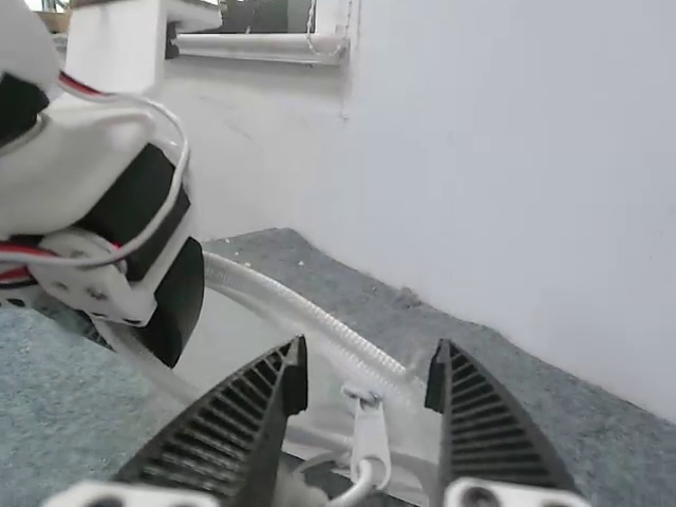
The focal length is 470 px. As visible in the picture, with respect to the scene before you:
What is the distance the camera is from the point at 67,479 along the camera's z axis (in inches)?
10.90

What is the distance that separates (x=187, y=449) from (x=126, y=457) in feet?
0.835

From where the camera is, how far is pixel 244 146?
742mm

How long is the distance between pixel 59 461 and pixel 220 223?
1.900ft

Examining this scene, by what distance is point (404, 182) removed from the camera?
0.522 meters

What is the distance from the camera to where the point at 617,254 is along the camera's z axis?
38.0 centimetres

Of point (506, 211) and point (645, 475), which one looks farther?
point (506, 211)

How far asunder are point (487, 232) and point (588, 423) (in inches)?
7.26

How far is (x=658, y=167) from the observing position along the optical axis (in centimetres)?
35.1

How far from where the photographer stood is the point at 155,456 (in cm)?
8.1

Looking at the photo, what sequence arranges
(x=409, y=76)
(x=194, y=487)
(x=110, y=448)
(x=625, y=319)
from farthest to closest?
(x=409, y=76)
(x=625, y=319)
(x=110, y=448)
(x=194, y=487)

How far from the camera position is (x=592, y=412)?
1.202 feet

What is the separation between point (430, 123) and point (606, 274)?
0.718 feet

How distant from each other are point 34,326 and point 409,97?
413 millimetres

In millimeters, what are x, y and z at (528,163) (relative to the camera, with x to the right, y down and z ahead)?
(159, -80, 420)

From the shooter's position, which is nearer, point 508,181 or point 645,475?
point 645,475

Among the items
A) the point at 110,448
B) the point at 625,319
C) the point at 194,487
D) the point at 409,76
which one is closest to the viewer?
the point at 194,487

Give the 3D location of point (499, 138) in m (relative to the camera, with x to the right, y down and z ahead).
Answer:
(0.138, -0.105, 0.436)

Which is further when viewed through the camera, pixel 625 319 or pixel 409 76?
pixel 409 76

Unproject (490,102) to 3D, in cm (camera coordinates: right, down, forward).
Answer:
(13.0, -13.8, 43.6)

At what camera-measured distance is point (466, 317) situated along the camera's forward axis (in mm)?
487

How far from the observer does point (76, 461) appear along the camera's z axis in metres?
0.289

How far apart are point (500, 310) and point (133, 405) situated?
326 millimetres
